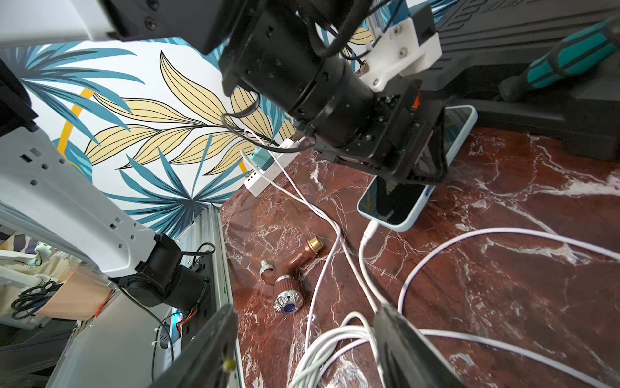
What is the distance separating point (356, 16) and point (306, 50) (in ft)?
0.121

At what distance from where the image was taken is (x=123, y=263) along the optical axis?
0.301m

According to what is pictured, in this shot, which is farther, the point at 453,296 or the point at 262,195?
the point at 262,195

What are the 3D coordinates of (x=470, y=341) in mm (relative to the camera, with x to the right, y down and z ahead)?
(139, 117, 182)

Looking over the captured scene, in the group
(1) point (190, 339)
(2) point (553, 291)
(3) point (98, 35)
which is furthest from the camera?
(1) point (190, 339)

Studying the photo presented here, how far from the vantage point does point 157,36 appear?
12.7cm

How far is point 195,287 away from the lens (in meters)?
0.399

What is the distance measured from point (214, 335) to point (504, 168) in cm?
31.8

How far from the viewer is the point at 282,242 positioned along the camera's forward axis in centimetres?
39.0

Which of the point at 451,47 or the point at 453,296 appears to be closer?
the point at 453,296

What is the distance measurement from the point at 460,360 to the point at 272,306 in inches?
9.01

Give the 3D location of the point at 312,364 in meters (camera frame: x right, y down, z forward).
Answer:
(0.008, 0.172, 0.231)

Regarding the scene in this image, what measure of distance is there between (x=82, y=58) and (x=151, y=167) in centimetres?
24.5

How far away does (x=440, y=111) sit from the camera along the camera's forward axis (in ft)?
0.551

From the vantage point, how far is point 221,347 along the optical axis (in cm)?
7.8

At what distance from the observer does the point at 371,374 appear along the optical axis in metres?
0.204

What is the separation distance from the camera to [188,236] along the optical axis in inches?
24.74

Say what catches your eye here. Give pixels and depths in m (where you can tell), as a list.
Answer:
- copper pipe fitting (288,265): 0.320 m
- white plug (371,231)
